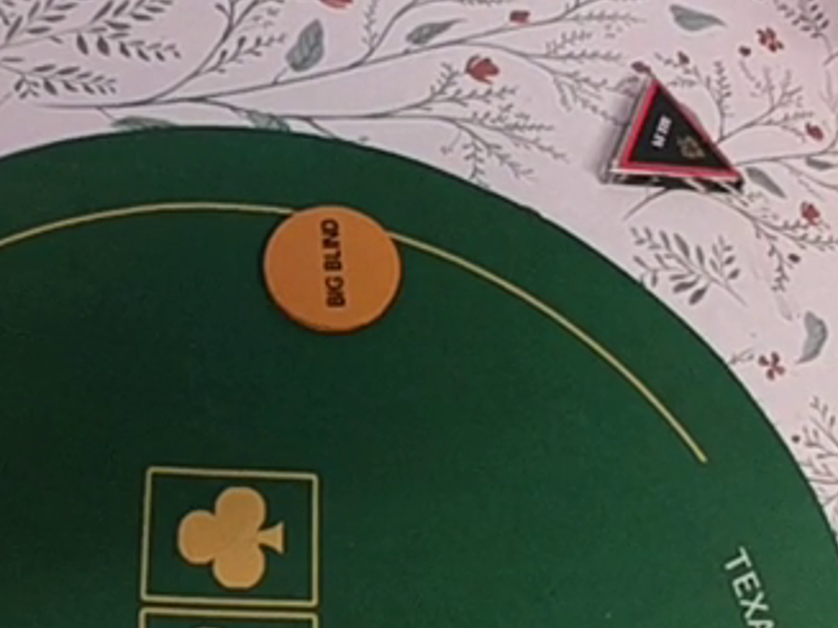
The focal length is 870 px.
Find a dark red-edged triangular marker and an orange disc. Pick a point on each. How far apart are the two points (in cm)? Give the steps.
Dark red-edged triangular marker: at (665, 149), depth ≈ 35.9 cm
Orange disc: at (329, 257), depth ≈ 30.8 cm
Gap across the image ≈ 14.4 cm
Depth gap = 35.9 - 30.8 = 5.1 cm
Distance = √(gap across the image² + depth gap²) = √(14.4² + 5.1²) = 15.3 cm
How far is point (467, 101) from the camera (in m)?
0.356
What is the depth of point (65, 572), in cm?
24.7
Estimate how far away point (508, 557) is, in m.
0.284
